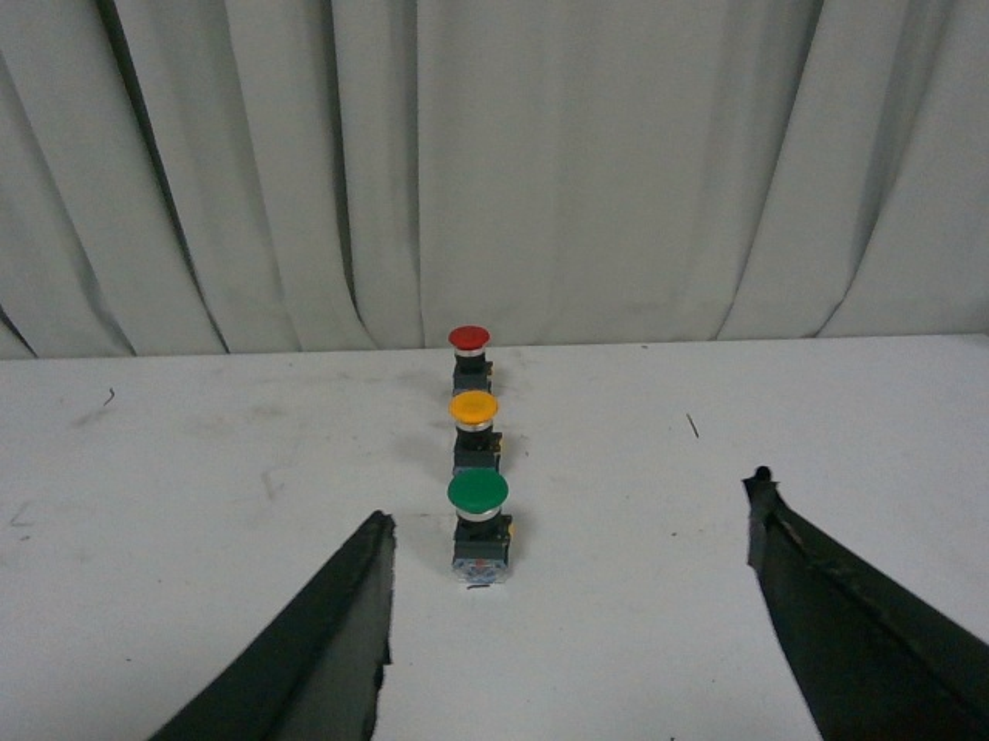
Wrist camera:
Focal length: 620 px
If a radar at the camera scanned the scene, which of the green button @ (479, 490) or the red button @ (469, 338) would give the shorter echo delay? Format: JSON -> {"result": "the green button"}
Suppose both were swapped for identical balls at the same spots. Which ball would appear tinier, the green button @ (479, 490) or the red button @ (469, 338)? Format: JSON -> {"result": "the red button"}
